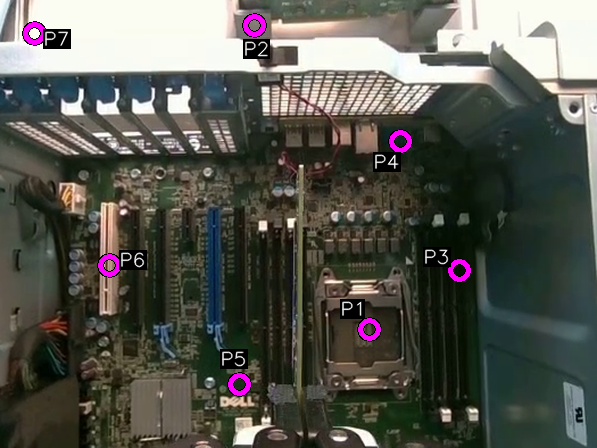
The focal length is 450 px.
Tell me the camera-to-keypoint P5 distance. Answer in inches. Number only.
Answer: 13.6
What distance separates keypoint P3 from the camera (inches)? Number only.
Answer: 14.3
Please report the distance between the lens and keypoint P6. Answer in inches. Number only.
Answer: 13.1
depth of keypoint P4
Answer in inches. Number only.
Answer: 14.5
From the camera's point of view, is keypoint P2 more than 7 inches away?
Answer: yes
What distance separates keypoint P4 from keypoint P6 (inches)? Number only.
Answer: 9.8
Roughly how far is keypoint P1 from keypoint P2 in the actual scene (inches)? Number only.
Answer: 10.3
